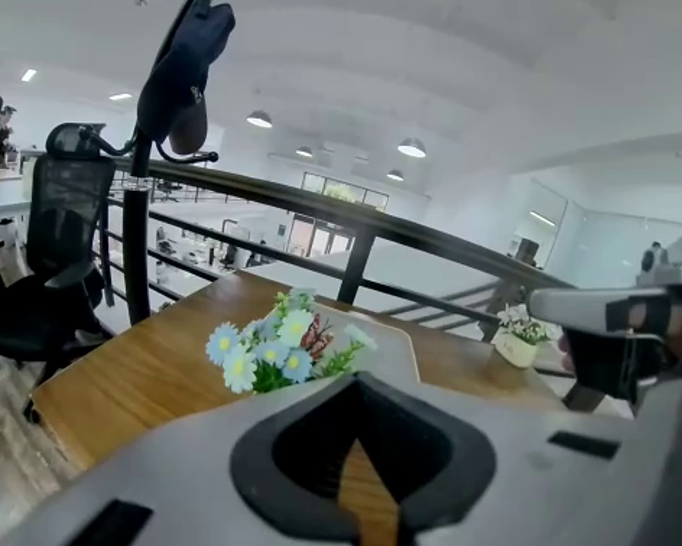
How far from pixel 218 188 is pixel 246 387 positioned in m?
0.754

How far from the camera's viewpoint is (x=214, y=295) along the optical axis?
0.485 m

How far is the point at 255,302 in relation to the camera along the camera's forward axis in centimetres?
50.4

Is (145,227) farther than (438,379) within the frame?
No

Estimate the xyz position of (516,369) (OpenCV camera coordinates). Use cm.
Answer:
(52.5, 29.4, 51.8)

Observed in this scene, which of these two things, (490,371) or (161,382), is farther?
(490,371)

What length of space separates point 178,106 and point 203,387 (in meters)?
0.425

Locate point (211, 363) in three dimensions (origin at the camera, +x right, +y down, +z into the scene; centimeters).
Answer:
(-20.5, 14.3, 30.5)

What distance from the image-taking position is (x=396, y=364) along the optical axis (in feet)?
1.363

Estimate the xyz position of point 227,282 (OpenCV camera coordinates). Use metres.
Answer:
(-0.313, 0.027, 0.566)

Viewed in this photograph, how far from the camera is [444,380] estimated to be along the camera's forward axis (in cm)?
42.2

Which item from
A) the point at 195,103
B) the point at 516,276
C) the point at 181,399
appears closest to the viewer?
the point at 181,399

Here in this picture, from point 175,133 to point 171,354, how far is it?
42.1cm

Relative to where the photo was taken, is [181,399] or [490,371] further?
[490,371]

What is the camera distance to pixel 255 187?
66.0 centimetres

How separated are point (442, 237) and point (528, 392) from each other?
20.10 inches

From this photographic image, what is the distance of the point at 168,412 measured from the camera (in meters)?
0.206

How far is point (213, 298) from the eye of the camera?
1.544 feet

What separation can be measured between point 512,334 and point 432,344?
0.857ft

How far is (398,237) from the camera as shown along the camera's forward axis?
0.657m

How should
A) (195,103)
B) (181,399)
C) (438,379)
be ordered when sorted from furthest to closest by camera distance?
(438,379), (195,103), (181,399)

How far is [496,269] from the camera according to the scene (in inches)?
25.30

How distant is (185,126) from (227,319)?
1.304 feet
